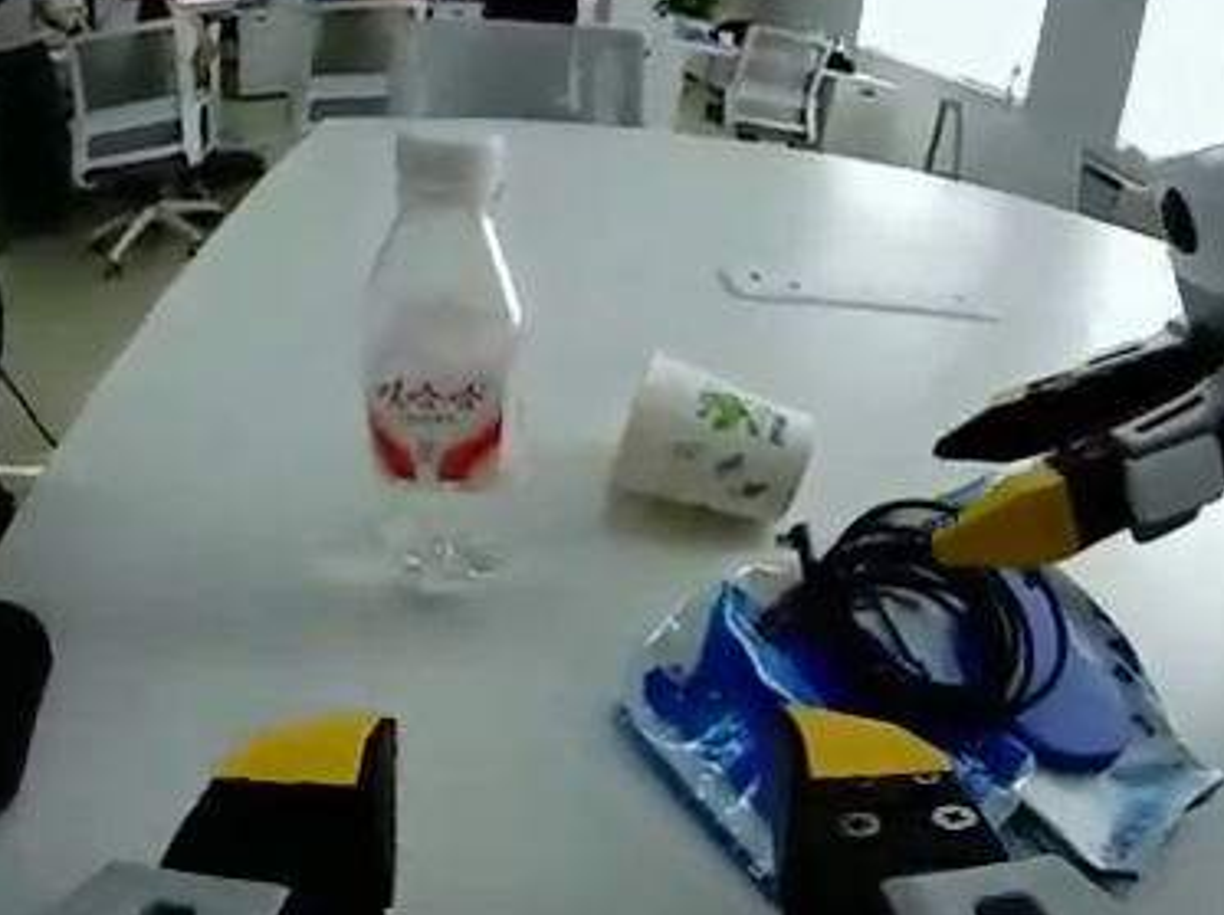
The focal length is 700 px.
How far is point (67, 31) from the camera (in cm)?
178.9
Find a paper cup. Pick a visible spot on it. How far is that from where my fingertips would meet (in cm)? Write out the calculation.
Where the fingertips would meet: at (573, 685), depth ≈ 12.4 cm
Paper cup: at (713, 447), depth ≈ 29.4 cm
Forward = object depth − fingertip depth = 29.4 − 12.4 = 17.0 cm
Right of the fingertips ≈ 5.7 cm
Down from the fingertips ≈ -3.8 cm
Total distance = √(forward² + right² + down²) = √(17.0² + 5.7² + (-3.8)²) = 18.3 cm
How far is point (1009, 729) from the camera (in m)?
0.22
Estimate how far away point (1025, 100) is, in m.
2.59
